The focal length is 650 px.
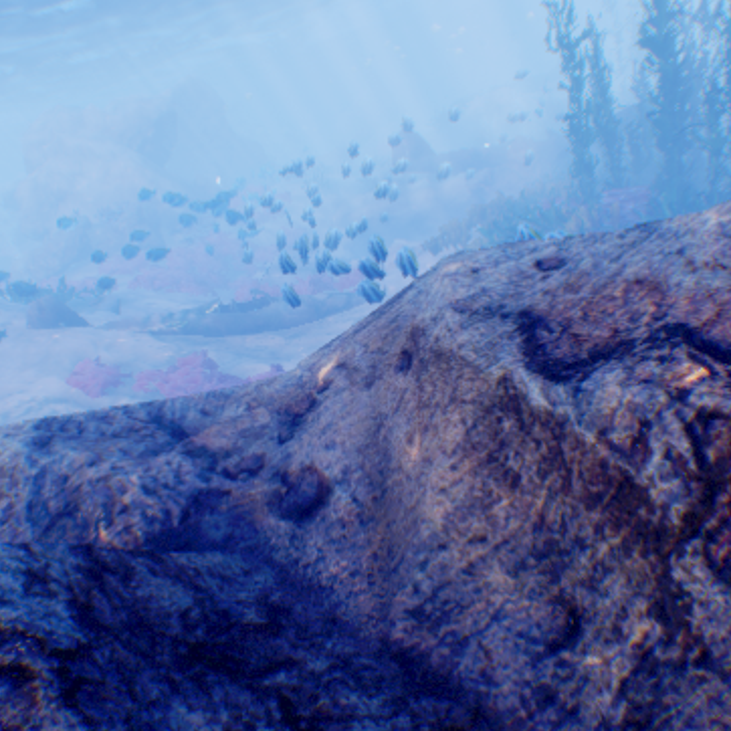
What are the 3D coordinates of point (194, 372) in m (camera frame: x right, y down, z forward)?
(-4.25, 0.17, 15.56)

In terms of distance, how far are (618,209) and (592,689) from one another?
583 inches

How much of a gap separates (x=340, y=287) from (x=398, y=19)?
6989 cm

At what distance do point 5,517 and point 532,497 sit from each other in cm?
367

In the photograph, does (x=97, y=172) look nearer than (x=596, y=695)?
No

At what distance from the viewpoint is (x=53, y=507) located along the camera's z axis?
4.54 m

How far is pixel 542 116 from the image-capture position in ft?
146

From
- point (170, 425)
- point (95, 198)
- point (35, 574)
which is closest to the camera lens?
point (35, 574)

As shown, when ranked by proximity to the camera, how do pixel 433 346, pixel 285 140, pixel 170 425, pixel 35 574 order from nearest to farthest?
pixel 35 574 < pixel 433 346 < pixel 170 425 < pixel 285 140

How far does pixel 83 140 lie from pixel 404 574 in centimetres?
3690

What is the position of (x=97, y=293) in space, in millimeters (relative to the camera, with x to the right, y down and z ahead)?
(-10458, -2788, 24218)

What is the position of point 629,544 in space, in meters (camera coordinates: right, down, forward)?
(1.25, 0.86, 3.25)

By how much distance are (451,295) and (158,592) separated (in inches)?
103

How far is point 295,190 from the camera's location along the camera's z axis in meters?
36.7

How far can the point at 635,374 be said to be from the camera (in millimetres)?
3508

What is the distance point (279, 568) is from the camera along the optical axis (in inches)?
161

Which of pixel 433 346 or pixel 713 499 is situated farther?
pixel 433 346

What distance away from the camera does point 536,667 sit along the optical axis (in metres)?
3.35

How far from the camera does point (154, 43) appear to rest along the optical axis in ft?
140

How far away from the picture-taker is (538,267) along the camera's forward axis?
4.67 m

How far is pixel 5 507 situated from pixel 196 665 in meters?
2.37

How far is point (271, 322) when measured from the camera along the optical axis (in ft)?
62.6

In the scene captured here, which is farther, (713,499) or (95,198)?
(95,198)
